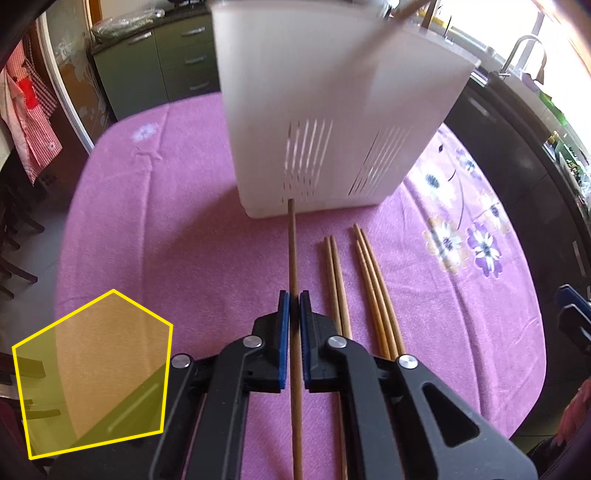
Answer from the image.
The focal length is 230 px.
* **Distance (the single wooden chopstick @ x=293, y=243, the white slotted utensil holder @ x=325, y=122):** 7.5 centimetres
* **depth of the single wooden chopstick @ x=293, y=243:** 14.2 centimetres
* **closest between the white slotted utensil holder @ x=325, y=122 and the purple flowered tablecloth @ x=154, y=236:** The white slotted utensil holder
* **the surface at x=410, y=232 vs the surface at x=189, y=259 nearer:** The surface at x=189, y=259
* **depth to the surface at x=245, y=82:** 7.7 centimetres
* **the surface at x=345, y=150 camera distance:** 12.7 centimetres
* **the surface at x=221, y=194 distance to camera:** 19.5 centimetres
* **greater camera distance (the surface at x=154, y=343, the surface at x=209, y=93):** The surface at x=209, y=93
